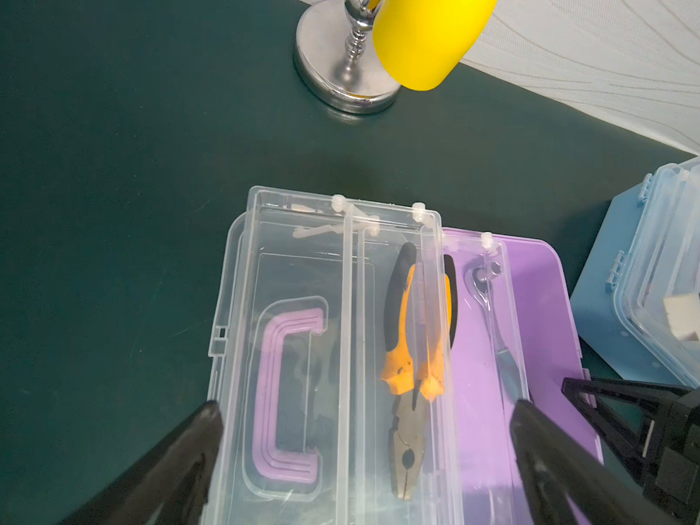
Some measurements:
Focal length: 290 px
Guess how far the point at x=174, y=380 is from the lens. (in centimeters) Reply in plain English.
Its depth is about 25.3 centimetres.
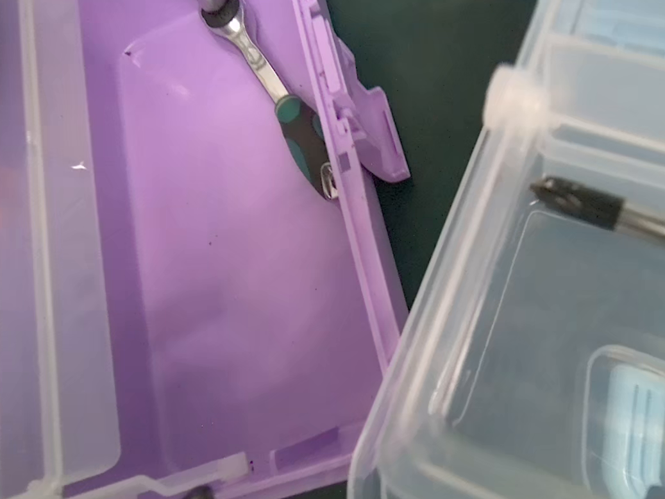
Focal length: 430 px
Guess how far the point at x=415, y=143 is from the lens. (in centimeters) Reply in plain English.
Its depth is about 21.9 centimetres.
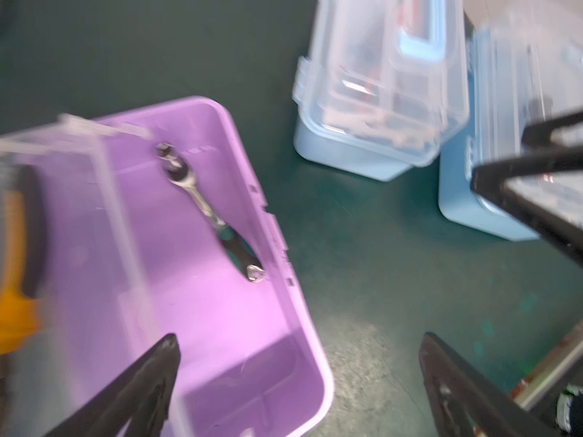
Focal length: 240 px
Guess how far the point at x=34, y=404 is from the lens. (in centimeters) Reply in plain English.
Its depth is about 21.0 centimetres.
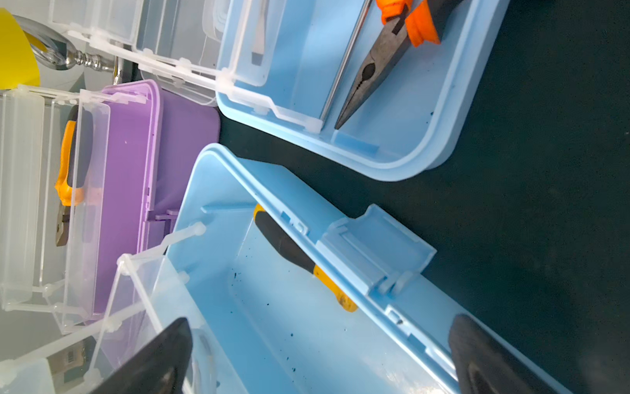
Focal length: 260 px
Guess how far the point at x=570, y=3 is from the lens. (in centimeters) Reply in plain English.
Its depth is about 13.1 centimetres.
